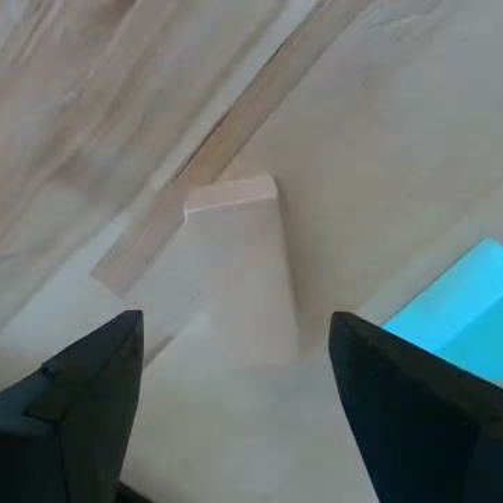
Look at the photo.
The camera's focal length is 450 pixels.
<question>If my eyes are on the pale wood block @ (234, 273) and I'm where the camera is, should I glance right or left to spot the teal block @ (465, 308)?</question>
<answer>right</answer>
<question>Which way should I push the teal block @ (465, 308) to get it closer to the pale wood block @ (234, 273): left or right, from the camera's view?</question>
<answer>left</answer>
